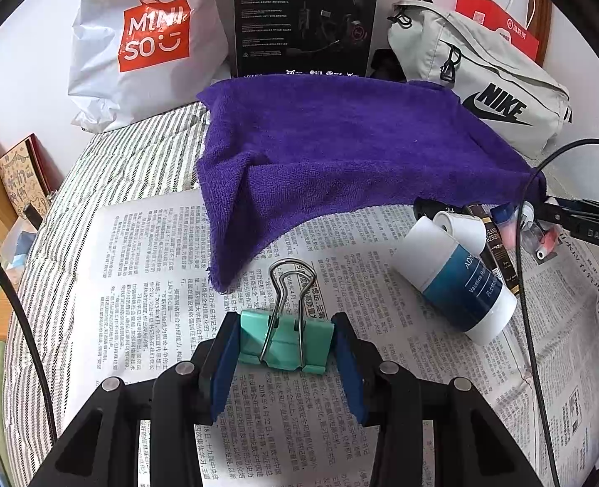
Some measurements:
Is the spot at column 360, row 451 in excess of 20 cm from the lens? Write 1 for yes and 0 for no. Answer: 0
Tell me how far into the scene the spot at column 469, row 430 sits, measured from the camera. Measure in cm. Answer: Maybe 4.4 cm.
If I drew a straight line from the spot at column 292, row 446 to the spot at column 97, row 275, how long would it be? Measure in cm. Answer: Best guess: 15.2 cm.
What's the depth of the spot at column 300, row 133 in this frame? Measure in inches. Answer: Approximately 9.0 in.
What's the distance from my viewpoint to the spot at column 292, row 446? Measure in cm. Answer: Depth: 8.5 cm.
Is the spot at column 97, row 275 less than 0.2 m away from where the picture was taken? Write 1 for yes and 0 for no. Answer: 1
